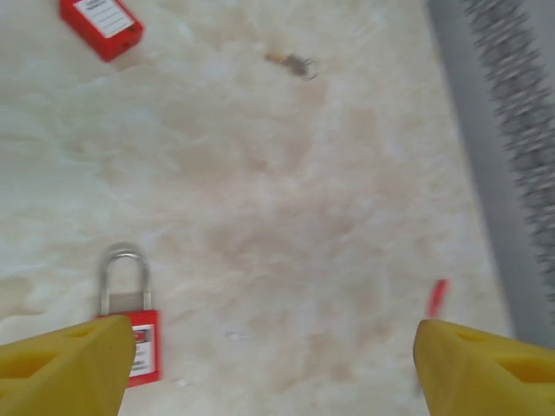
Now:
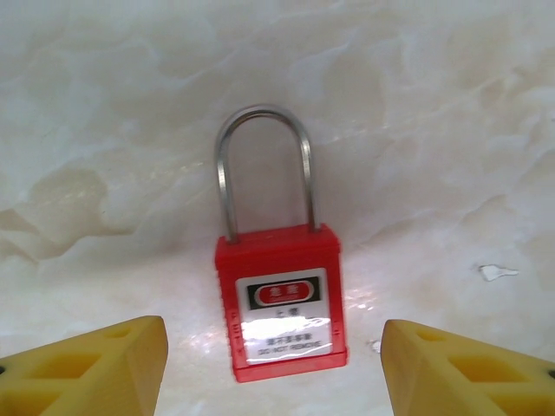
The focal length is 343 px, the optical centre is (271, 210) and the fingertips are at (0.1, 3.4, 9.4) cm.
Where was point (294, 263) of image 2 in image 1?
[138, 322]
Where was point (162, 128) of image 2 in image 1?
[73, 258]
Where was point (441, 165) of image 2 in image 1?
[206, 282]
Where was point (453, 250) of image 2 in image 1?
[215, 326]
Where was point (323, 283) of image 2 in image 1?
[151, 332]
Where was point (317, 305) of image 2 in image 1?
[148, 344]
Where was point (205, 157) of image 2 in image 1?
[94, 273]
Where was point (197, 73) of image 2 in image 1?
[96, 235]
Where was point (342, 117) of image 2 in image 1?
[163, 259]
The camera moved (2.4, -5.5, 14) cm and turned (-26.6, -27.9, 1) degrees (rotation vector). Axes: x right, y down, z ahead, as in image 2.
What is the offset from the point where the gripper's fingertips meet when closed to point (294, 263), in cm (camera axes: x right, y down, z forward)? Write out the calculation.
Same point in image 1: (138, 322)
Lens distortion: small
Corrected for the turn = (138, 322) rotated by (26.6, 27.9, -1) degrees = (316, 155)
Shift in y = 155 - 263 = -108 px
Pixels from centre = 155 - 210 = -55 px
Depth = (focal length * move down - pixels from centre * move ahead) / shift = (343 * (-5.5) - (-55) * 14) / (-108) = (-1886.5 - (-770)) / (-108) = -1116.5 / (-108) = 10.3 cm
Right of the camera = (x - centre x) * depth / focal length = (294 - 271) * 10.3 / 343 = 0.7 cm
Down from the camera = (y - centre y) * depth / focal length = (263 - 210) * 10.3 / 343 = 1.6 cm
Offset = (right, down, depth) - fingertips = (0.7, 1.6, 10.3) - (0.1, 3.4, 9.4) = (0.6, -1.8, 0.9) cm
If I closed now, would that point be between the fingertips? no
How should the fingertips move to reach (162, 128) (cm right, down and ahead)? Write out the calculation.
Same point in image 1: (73, 258)
Lens distortion: small
Corrected for the turn = (73, 258) rotated by (26.6, 27.9, -1) degrees = (257, 98)
Shift in x = 257 - 162 = 95 px
Pixels from centre = 257 - 271 = -14 px
Depth = (focal length * move right - pixels from centre * move ahead) / shift = (343 * 2.4 - (-14) * 14) / 95 = (823.2 - (-196)) / 95 = 1019.2 / 95 = 10.7 cm
Right of the camera = (x - centre x) * depth / focal length = (162 - 271) * 10.7 / 343 = -3.4 cm
Down from the camera = (y - centre y) * depth / focal length = (128 - 210) * 10.7 / 343 = -2.6 cm
Offset = (right, down, depth) - fingertips = (-3.4, -2.6, 10.7) - (0.1, 3.4, 9.4) = (-3.5, -6.0, 1.3) cm
If I closed now, would that point be between the fingertips? no
